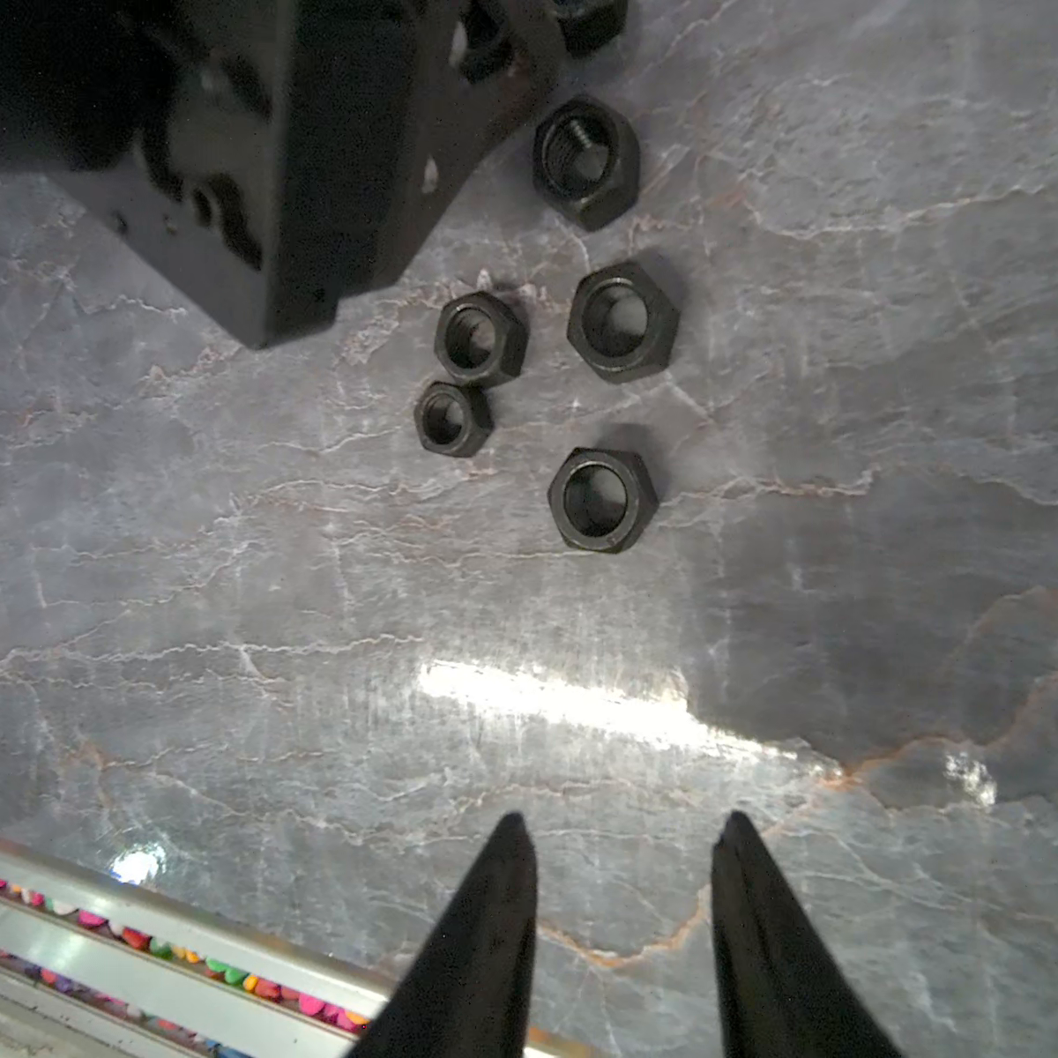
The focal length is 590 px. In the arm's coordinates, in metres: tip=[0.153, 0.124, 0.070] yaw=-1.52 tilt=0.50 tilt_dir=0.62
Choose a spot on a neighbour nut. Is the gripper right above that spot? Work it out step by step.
Neighbour nut: at (481, 332)
Spot straight below the gripper: (682, 719)
Offset right in the picture ≈ -0.055 m
Offset up in the picture ≈ 0.094 m
Picture right, in the arm's axes = (cos(yaw), sin(yaw)) = (cos(-1.52), sin(-1.52)) = (0.051, -0.999)
Picture up, in the arm's axes = (-sin(yaw), cos(yaw)) = (0.999, 0.051)
Move = offset right × picture right + offset up × picture up = -0.055 × (0.051, -0.999) + 0.094 × (0.999, 0.051) = (0.091, 0.060) m
Goal = tip + move = (0.153, 0.124) + (0.091, 0.060) = (0.244, 0.184) m
Distance to move = √(0.091² + 0.060²) = 0.109 m
Lined up (within 0.02 m)? 0.109 ≥ 0.02, so no
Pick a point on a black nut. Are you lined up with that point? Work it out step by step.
Black nut: at (622, 339)
Spot straight below the gripper: (682, 719)
Offset right in the picture ≈ -0.015 m
Offset up in the picture ≈ 0.090 m
Picture right, in the arm's axes = (cos(yaw), sin(yaw)) = (cos(-1.52), sin(-1.52)) = (0.051, -0.999)
Picture up, in the arm's axes = (-sin(yaw), cos(yaw)) = (0.999, 0.051)
Move = offset right × picture right + offset up × picture up = -0.015 × (0.051, -0.999) + 0.090 × (0.999, 0.051) = (0.089, 0.020) m
Goal = tip + move = (0.153, 0.124) + (0.089, 0.020) = (0.242, 0.144) m
Distance to move = √(0.089² + 0.020²) = 0.091 m
Lined up (within 0.02 m)? 0.091 ≥ 0.02, so no
